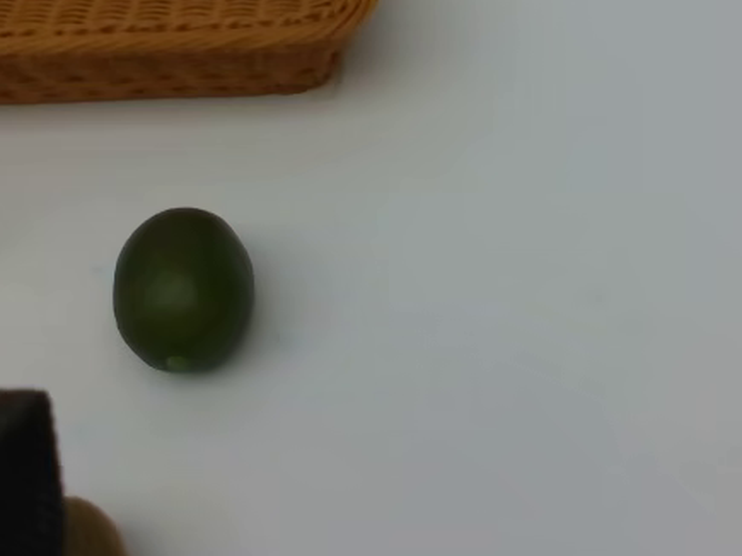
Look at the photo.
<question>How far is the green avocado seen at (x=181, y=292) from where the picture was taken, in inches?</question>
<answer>16.1in.</answer>
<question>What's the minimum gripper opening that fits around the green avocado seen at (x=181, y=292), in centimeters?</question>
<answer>5.6cm.</answer>
